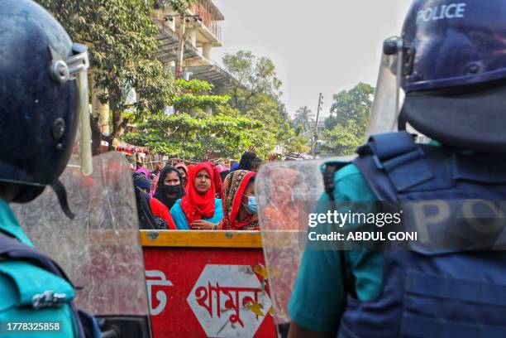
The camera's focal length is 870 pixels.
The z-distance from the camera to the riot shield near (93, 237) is 3.25 meters.
